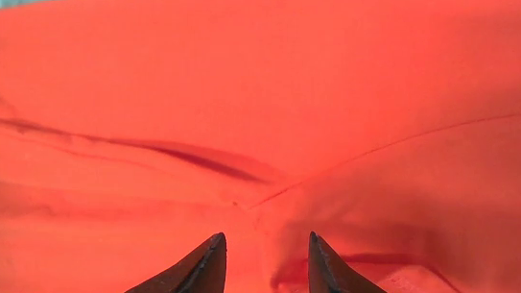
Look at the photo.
which way to nudge the arm for the orange cloth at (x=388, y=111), left or right
Right
How far forward must the end effector still travel before its fingertips come level with the orange cloth in cm?
6.8cm
